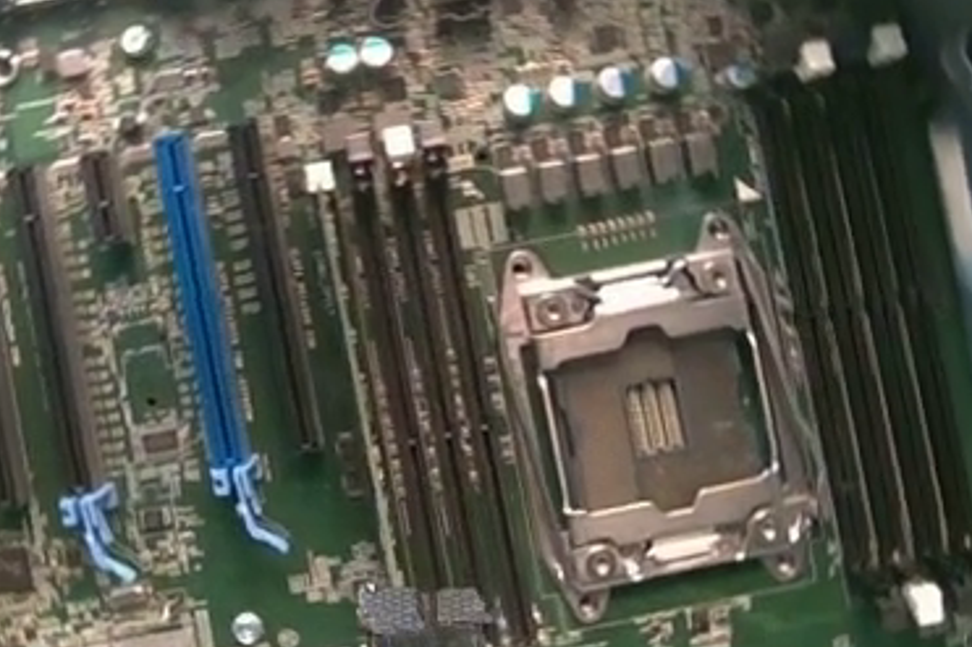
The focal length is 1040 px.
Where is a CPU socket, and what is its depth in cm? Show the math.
Position in the image: (658, 438)
Edges: (626, 268), (688, 569)
Size in the image = √((688 − 626)² + (569 − 268)²) = 307 px
Physical size ≈ 8.4 cm
Depth = focal length × physical size ÷ size in the image = 1040 × 8.4 ÷ 307 = 28.5 cm
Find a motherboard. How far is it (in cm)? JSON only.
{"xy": [258, 299], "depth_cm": 28.7}
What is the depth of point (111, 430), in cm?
28.8
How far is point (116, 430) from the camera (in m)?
0.288
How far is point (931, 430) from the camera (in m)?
0.286
